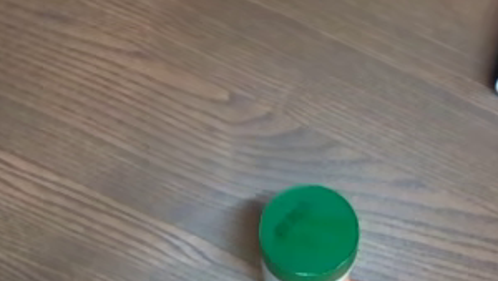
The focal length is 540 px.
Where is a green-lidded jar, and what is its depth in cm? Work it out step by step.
Location: (309, 221)
Endpoints: (262, 252), (358, 240)
Size in pixels = √((358 − 262)² + (252 − 240)²) = 97 px
Physical size ≈ 6.2 cm
Depth = focal length × physical size ÷ size in pixels = 540 × 6.2 ÷ 97 = 34.5 cm
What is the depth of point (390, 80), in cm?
48.9
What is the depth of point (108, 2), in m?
0.46
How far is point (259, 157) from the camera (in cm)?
45.1
